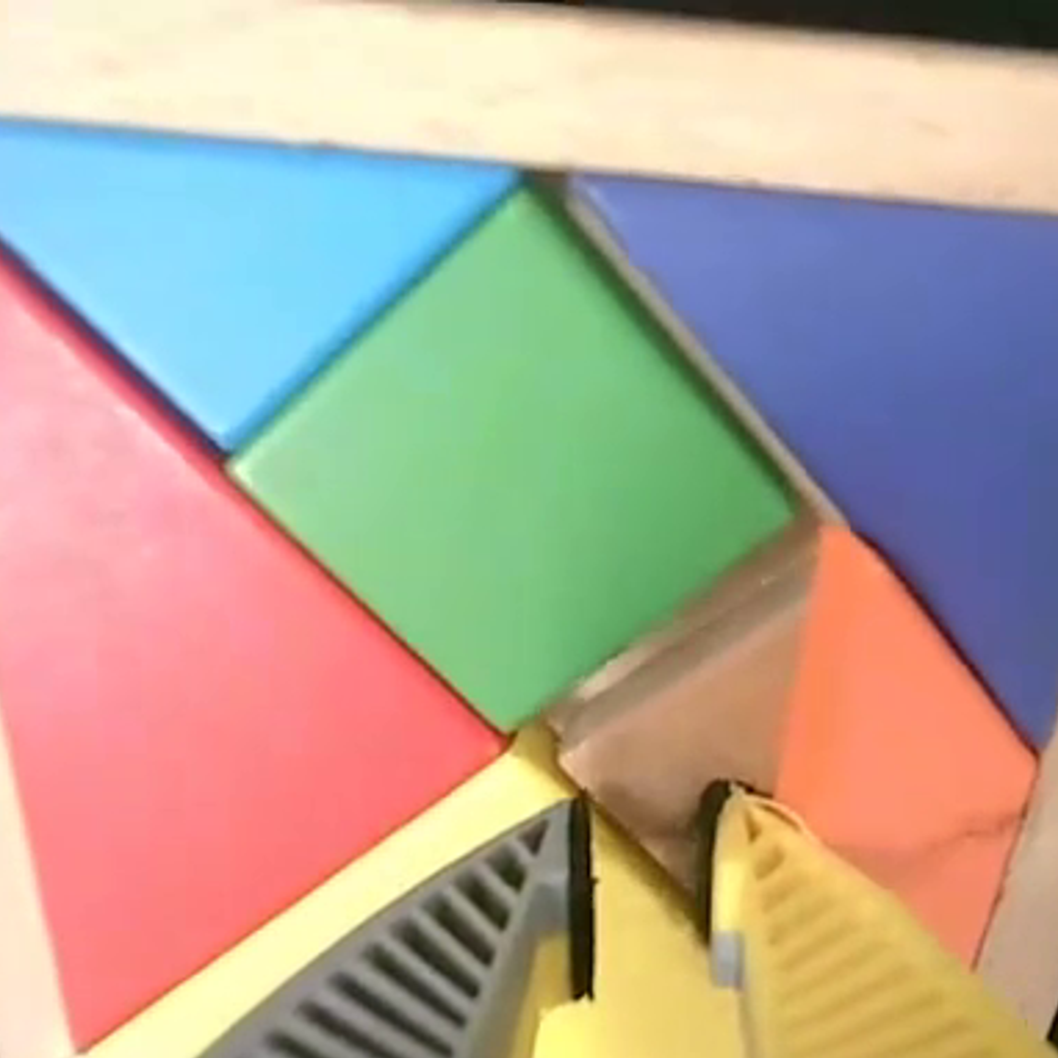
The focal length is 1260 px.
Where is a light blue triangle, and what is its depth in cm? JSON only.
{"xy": [206, 234], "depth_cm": 10.1}
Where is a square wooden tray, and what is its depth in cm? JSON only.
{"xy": [621, 106], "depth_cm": 9.5}
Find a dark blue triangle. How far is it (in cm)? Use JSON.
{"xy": [979, 389], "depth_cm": 10.4}
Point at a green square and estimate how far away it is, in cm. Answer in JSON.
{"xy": [513, 458], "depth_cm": 10.8}
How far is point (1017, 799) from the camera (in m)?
0.123
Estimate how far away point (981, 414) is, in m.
0.104
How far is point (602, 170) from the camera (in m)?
0.097
